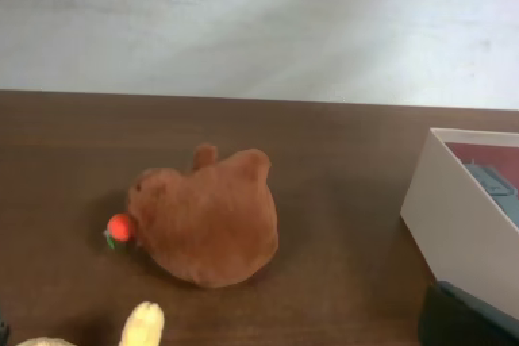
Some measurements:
claw tip to the brown plush toy located at (204, 218) distance (cm) = 20.2
